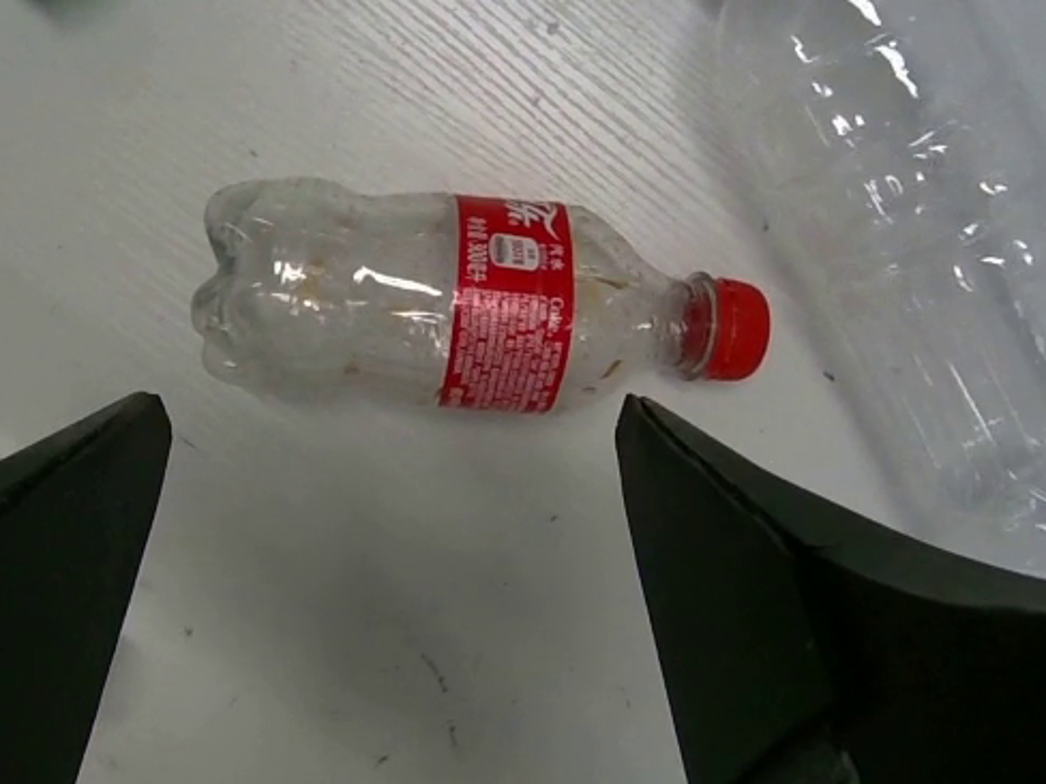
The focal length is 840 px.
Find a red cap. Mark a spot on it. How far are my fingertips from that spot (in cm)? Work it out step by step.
Where the fingertips would meet: pixel (391, 415), depth ≈ 14.9 cm
Red cap: pixel (742, 307), depth ≈ 23.7 cm
Forward = object depth − fingertip depth = 23.7 − 14.9 = 8.8 cm
Right of the fingertips ≈ 9.6 cm
Down from the fingertips ≈ -2.1 cm
Straight-line distance = √(forward² + right² + down²) = √(8.8² + 9.6² + (-2.1)²) = 13.2 cm
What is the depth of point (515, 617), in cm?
28.0
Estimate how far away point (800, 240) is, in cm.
26.2
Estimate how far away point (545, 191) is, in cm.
26.5
